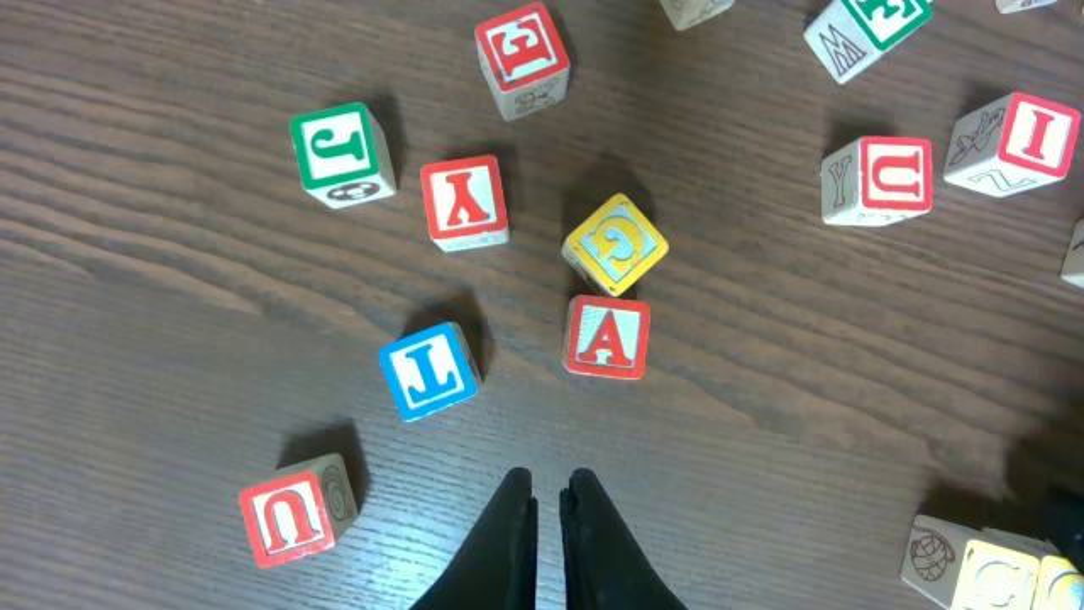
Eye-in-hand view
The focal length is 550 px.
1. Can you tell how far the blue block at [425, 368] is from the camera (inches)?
Approx. 8.2 in.
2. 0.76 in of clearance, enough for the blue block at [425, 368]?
Nope.
